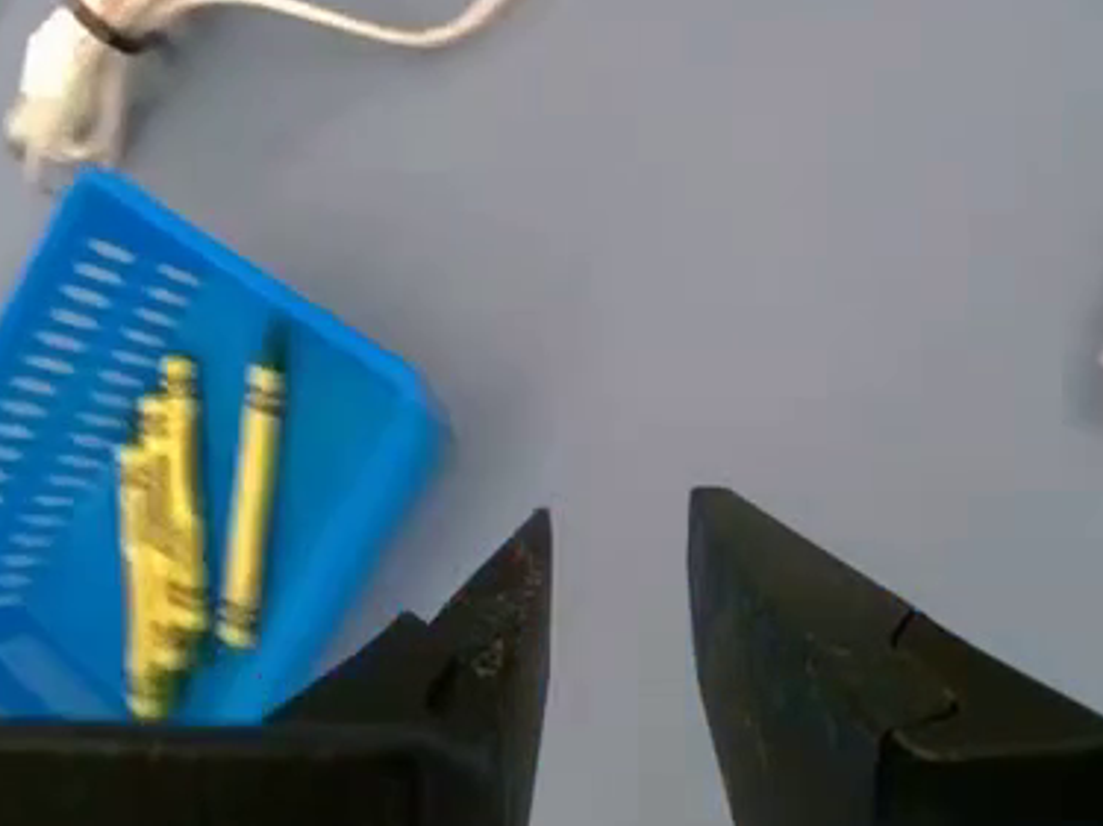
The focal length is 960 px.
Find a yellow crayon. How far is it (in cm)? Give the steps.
Position in the image: (251, 498)
Edge pixels: (234, 645), (271, 333)
Span in pixels = √((271 − 234)² + (645 − 333)²) = 314 px
Physical span ≈ 8.8 cm
Distance = focal length × physical span / span in pixels = 960 × 8.8 / 314 = 26.9 cm
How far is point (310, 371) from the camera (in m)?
0.27
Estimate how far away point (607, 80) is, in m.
0.26
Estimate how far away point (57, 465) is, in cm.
27.1
